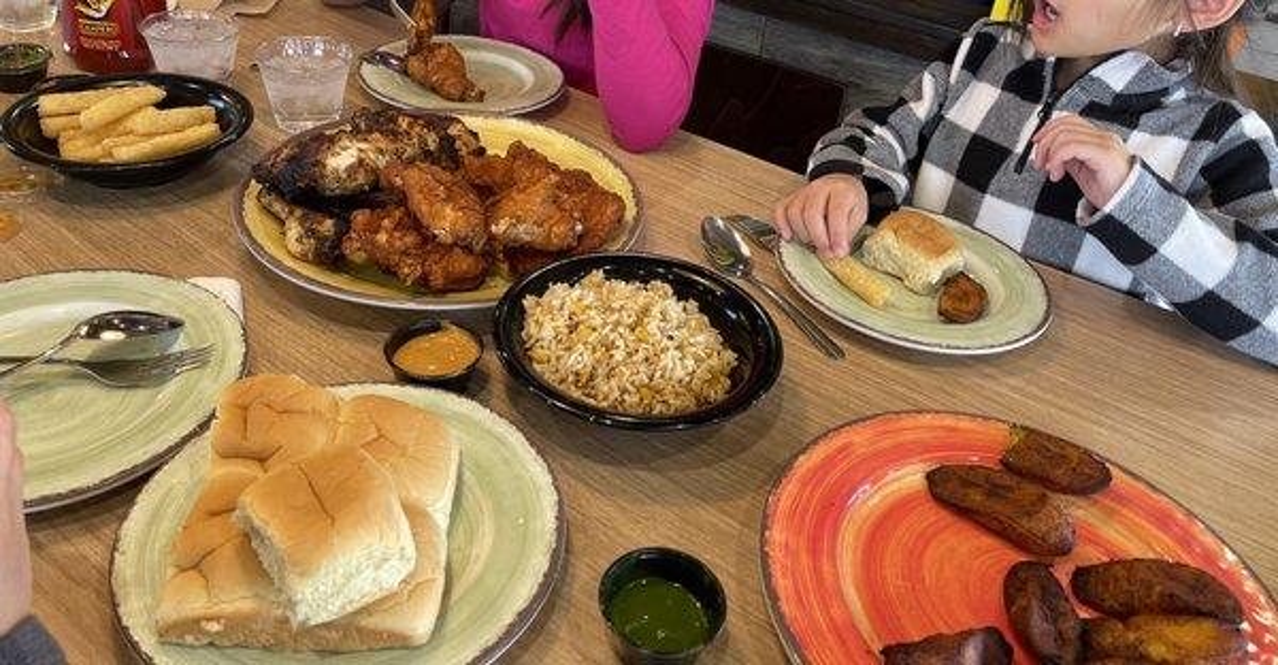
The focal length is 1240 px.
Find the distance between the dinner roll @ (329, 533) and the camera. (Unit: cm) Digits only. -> 63.1
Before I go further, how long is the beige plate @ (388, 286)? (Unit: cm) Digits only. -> 28.4
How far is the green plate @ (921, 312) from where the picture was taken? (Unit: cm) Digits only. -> 95.9
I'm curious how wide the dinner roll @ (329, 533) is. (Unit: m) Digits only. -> 0.079
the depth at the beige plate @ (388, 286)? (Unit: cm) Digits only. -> 92.2
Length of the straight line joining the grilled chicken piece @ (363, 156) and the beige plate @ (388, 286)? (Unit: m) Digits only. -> 0.109
